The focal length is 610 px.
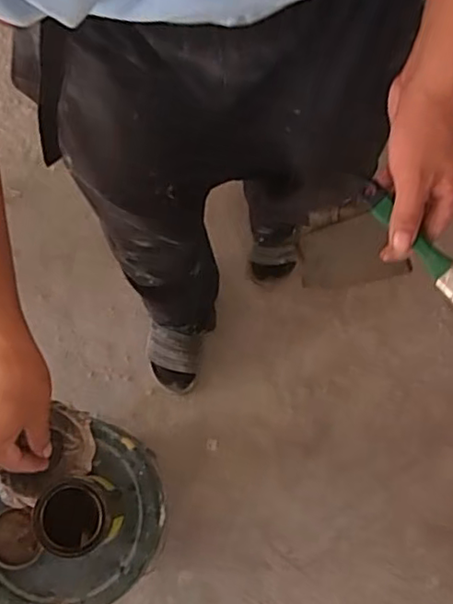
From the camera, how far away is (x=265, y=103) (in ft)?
2.01

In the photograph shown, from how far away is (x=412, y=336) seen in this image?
1.32 meters

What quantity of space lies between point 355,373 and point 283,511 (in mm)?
334

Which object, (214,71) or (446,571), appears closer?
(214,71)

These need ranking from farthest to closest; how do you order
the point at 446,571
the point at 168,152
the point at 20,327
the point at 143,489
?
the point at 446,571 > the point at 143,489 > the point at 168,152 > the point at 20,327

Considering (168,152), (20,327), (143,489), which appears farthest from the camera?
(143,489)

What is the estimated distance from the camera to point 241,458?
1279 millimetres

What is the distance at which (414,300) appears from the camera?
1.33m

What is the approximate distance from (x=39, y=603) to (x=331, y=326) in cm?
78.6

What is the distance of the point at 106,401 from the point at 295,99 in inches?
34.55

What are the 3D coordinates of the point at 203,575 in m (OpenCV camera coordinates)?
(-0.048, 0.563, 1.216)

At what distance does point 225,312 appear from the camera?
52.89 inches

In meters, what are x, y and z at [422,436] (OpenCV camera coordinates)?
(0.414, 0.286, 1.273)

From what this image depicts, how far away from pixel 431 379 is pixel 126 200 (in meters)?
0.85

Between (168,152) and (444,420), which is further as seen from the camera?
(444,420)

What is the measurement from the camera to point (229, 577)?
3.993 feet

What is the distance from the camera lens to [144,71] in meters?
0.59

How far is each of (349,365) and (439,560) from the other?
17.11 inches

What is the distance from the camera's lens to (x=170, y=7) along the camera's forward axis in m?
0.39

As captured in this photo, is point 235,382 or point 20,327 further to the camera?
point 235,382

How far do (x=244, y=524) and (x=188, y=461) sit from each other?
0.17 m

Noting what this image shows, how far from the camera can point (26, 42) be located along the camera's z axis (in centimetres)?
59.4

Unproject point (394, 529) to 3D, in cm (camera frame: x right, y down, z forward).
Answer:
(34.8, 47.2, 123.4)
